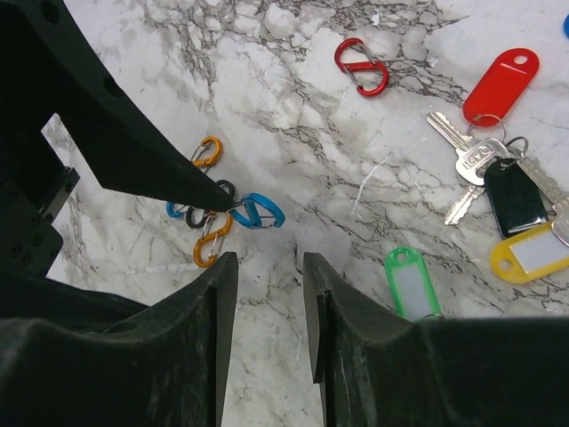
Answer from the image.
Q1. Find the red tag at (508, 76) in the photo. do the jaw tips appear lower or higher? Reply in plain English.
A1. The jaw tips are lower in the photo.

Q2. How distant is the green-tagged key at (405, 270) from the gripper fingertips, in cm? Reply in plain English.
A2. I estimate 9.1cm.

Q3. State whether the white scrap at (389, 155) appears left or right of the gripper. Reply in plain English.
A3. The white scrap at (389, 155)? right.

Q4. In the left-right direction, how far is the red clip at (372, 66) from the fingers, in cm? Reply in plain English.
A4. 6.5cm right, approximately.

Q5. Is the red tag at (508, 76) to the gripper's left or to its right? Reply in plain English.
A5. Going by the photo, right.

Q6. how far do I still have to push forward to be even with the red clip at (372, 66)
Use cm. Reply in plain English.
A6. Roughly 13.8cm.

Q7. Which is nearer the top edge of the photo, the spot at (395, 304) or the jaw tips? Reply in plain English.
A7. The jaw tips are nearer the top of the photo than the spot at (395, 304).

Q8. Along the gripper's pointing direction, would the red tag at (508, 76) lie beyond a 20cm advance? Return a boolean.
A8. false

